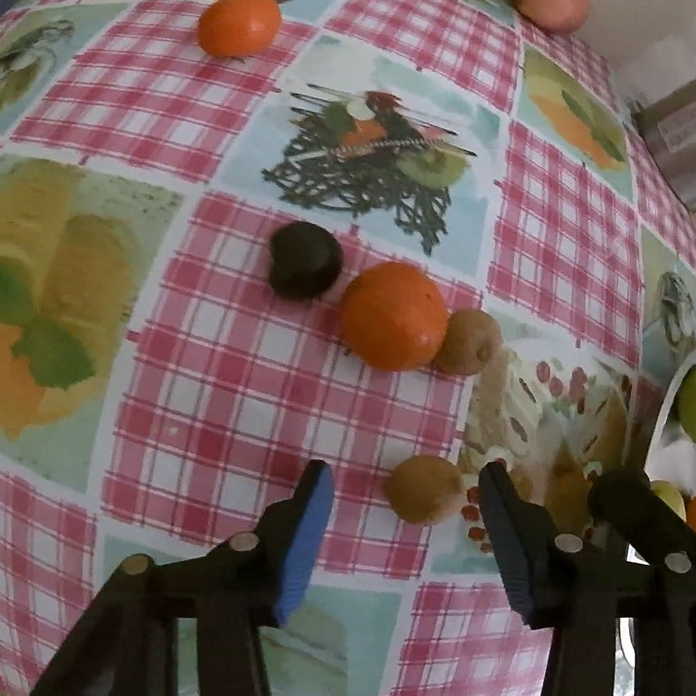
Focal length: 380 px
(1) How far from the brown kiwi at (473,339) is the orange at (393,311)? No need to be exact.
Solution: Around 3 cm, point to point.
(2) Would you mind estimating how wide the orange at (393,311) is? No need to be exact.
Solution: About 3 cm.
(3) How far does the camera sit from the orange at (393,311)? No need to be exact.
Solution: Around 11 cm.
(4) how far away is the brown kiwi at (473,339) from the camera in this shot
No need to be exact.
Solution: It's about 13 cm away.
